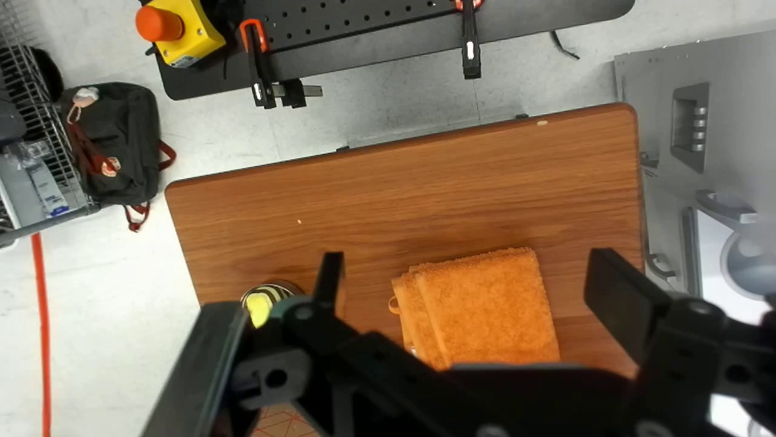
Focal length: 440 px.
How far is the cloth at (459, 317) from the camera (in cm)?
53.2
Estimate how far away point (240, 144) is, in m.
1.369
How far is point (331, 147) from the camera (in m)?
1.316
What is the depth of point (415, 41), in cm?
53.0
